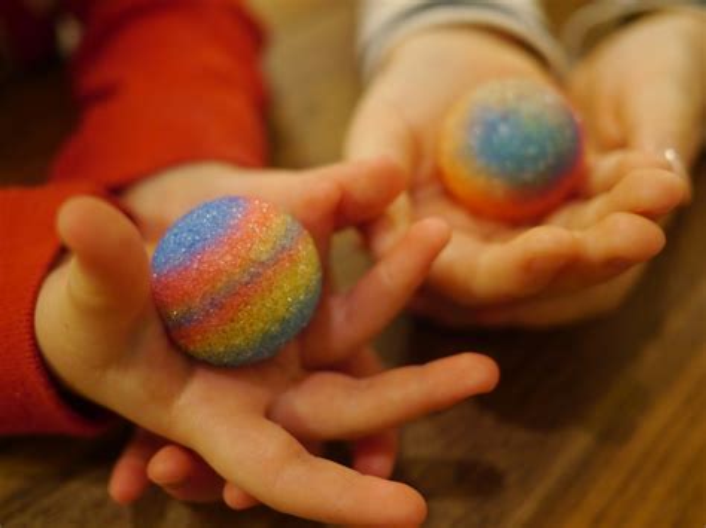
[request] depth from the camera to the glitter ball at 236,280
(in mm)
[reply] Estimated at 245 millimetres.
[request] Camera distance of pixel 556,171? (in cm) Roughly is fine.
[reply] About 29 centimetres from the camera.
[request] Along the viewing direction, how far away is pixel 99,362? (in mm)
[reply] I'd estimate 238 millimetres.
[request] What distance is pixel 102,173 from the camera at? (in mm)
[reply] The camera is 319 millimetres from pixel 102,173.
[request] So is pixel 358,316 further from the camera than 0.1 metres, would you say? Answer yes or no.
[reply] yes
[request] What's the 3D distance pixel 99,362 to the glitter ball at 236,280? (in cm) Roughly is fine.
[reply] My estimate is 4 centimetres.
